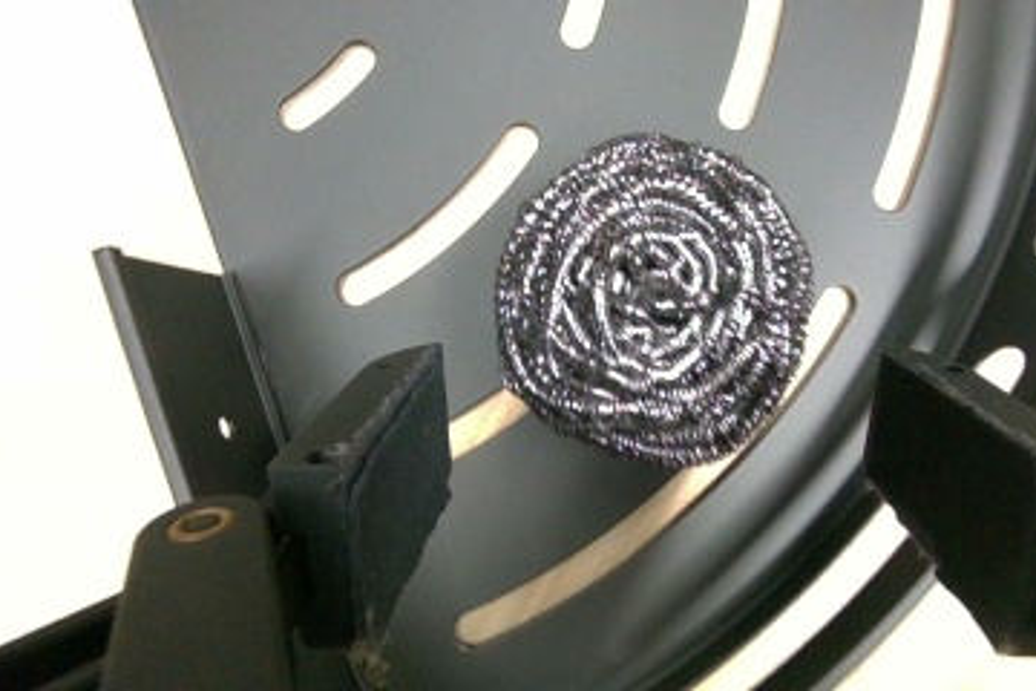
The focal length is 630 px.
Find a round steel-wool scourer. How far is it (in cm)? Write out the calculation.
Pixel: (651, 297)
Edge pixels: (501, 256), (803, 340)
Size in the image = √((803 − 501)² + (340 − 256)²) = 313 px
True size ≈ 5.3 cm
Depth = focal length × true size / size in the image = 630 × 5.3 / 313 = 10.7 cm
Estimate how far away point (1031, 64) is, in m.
0.146
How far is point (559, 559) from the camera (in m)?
0.142
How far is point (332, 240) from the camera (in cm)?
14.0
